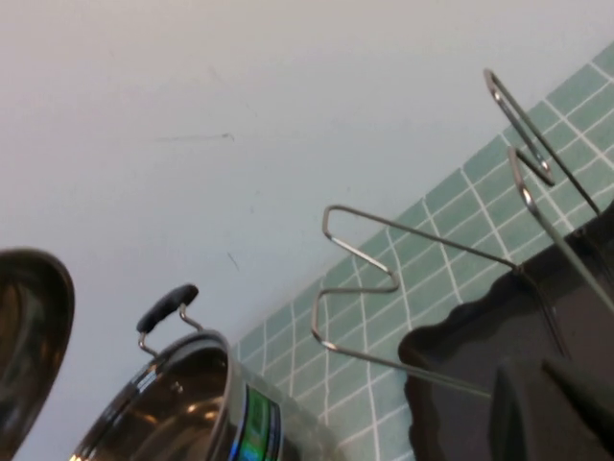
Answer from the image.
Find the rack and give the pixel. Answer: (470, 336)
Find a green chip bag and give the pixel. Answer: not found
